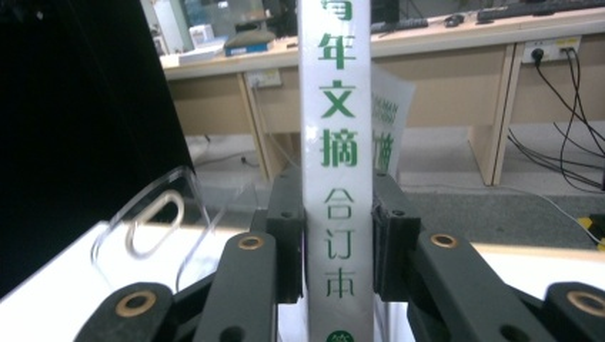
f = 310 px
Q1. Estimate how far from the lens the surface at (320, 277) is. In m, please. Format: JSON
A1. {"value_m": 0.083}

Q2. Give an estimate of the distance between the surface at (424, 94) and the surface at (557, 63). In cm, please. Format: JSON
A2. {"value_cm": 48.4}

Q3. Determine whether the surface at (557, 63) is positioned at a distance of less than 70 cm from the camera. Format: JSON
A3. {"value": false}

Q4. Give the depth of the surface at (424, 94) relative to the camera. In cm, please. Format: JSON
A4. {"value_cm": 139.0}

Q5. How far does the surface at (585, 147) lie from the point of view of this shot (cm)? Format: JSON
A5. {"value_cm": 161.9}

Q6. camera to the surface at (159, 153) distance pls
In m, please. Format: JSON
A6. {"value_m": 1.440}

